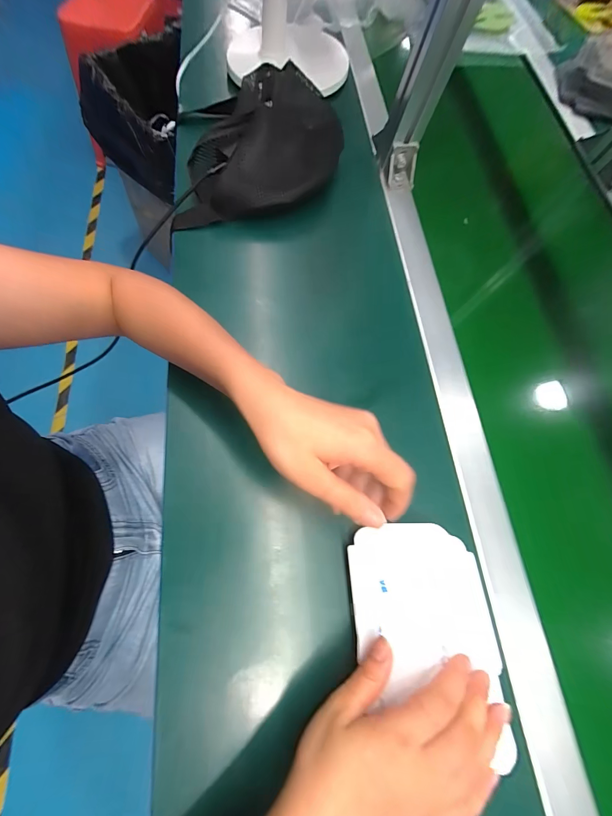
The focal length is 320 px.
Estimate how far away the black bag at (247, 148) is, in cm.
44.6
